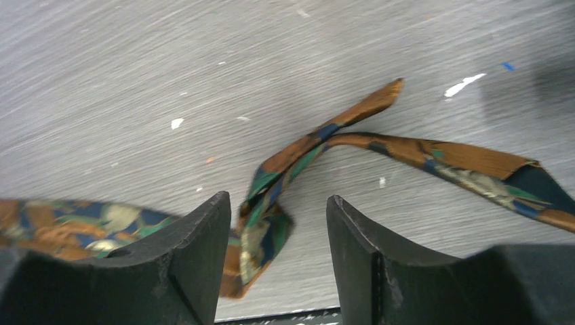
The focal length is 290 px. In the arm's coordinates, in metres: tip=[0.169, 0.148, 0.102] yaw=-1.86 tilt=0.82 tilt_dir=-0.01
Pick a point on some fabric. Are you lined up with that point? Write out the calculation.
Fabric: pixel (74, 229)
Going straight down, the gripper lands at: (311, 177)
Error right in the picture ≈ -0.249 m
Error up in the picture ≈ -0.065 m
Picture right, in the arm's axes = (cos(yaw), sin(yaw)) = (cos(-1.86), sin(-1.86)) = (-0.285, -0.958)
Picture up, in the arm's axes = (-sin(yaw), cos(yaw)) = (0.958, -0.285)
Move = error right × picture right + error up × picture up = -0.249 × (-0.285, -0.958) + (-0.065) × (0.958, -0.285) = (0.009, 0.257) m
Target = tip + move = (0.169, 0.148) + (0.009, 0.257) = (0.178, 0.405) m
Length of the move = √(0.009² + 0.257²) = 0.257 m
Lined up (within 0.02 m)? 0.257 ≥ 0.02, so no
